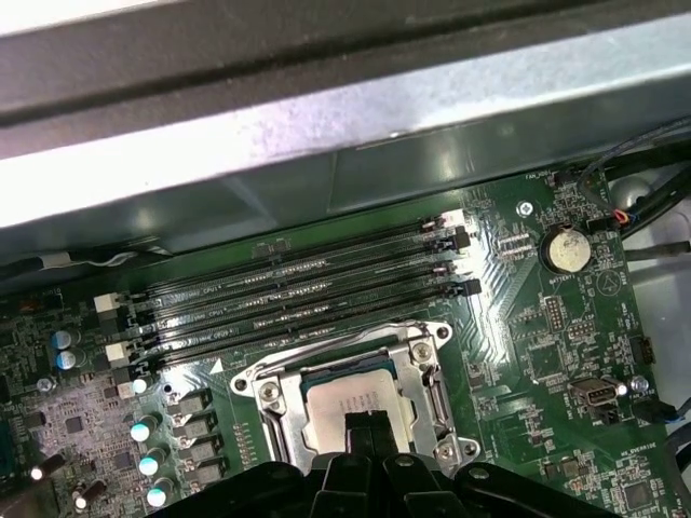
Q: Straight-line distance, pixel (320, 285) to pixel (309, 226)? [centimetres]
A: It comes to 2.7 centimetres.
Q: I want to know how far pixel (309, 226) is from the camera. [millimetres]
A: 192 millimetres, roughly.
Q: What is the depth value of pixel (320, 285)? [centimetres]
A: The depth is 19.3 centimetres.
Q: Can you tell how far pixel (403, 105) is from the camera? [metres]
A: 0.046 metres or so.
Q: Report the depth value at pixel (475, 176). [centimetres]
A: 18.0 centimetres, roughly.
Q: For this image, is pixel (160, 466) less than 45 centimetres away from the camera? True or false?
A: true
